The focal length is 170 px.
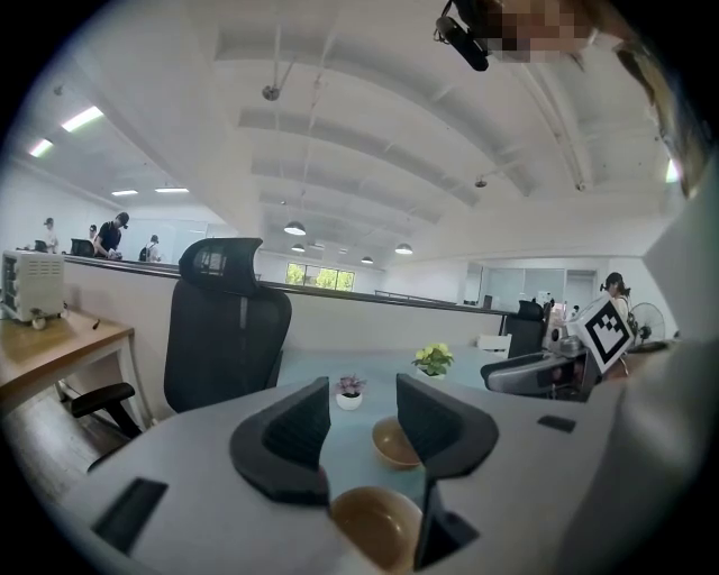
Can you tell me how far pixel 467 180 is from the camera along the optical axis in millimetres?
2923

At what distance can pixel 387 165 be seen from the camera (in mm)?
3087

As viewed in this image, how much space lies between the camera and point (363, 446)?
9.96 inches

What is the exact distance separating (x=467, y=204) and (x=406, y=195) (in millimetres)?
1617

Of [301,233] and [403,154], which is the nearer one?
[403,154]

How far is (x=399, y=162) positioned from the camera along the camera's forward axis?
2.909 m

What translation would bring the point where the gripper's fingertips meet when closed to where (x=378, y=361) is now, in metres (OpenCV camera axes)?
(0.056, 0.243, 0.556)

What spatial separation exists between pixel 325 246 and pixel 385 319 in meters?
5.295

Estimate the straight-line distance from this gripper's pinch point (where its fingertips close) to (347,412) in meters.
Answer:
0.337

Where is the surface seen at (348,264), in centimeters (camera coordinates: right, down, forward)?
(-46.6, -86.2, 575.0)

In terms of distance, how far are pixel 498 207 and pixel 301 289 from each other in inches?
191.54

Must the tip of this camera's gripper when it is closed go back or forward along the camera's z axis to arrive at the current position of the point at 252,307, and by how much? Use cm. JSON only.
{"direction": "forward", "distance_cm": 30.9}

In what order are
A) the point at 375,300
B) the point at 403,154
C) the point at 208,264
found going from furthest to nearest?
the point at 403,154 → the point at 375,300 → the point at 208,264

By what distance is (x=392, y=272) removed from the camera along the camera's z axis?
5.626 m

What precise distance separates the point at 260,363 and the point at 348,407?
246mm

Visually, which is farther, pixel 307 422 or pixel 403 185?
pixel 403 185

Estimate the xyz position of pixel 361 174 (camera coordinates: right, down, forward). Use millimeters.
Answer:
(-28, -2604, 3397)

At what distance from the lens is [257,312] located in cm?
41.4

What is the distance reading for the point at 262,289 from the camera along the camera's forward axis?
0.432 m

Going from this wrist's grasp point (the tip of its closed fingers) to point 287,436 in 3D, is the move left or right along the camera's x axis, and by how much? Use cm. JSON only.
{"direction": "left", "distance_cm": 4.3}

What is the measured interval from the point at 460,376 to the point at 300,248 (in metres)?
5.638

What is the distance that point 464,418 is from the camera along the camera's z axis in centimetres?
4.9

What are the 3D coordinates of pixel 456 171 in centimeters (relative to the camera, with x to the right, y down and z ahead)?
(193.4, -243.5, 279.5)

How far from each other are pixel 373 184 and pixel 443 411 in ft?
14.503

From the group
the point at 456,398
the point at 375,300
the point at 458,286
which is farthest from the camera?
the point at 458,286

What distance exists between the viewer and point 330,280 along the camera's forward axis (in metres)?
5.449

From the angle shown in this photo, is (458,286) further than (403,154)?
Yes
